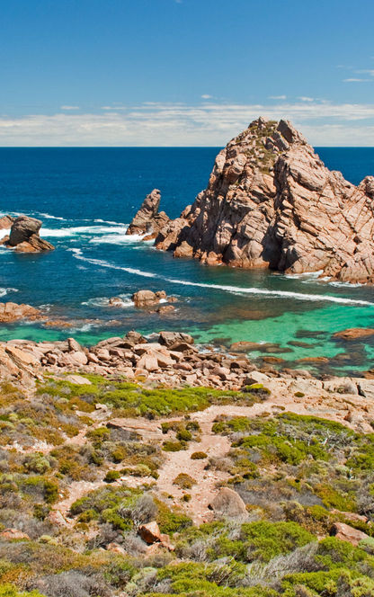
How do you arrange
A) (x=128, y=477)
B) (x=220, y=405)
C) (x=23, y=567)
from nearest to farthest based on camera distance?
1. (x=23, y=567)
2. (x=128, y=477)
3. (x=220, y=405)

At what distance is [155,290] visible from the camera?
79438mm

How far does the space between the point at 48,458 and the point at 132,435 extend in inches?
238

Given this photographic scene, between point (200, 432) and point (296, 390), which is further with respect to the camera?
point (296, 390)

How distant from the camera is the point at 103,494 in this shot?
22.3m

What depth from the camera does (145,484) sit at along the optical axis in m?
24.0

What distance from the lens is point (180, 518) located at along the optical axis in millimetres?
20906

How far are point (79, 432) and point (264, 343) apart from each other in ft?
107

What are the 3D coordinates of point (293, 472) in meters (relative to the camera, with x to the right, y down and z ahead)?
(5.59, 9.13, 26.70)

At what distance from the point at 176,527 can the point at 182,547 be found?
1862mm

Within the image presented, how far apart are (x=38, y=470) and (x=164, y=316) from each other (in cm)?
4517

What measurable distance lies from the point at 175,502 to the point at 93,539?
4.79 meters

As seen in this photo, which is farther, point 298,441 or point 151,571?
point 298,441

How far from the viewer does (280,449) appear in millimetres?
28844

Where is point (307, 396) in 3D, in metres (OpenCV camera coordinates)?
(9.89, 7.98, 41.62)

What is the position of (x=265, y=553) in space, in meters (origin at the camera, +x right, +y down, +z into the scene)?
(2.83, 9.18, 18.33)

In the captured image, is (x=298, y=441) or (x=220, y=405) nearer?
(x=298, y=441)

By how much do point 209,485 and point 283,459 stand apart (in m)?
5.63

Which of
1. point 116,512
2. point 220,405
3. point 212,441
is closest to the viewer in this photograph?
point 116,512

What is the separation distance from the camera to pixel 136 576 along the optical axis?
1623cm

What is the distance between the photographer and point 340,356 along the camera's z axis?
54562 millimetres

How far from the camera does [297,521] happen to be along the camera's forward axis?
21391 millimetres

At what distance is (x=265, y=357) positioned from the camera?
53.8 metres
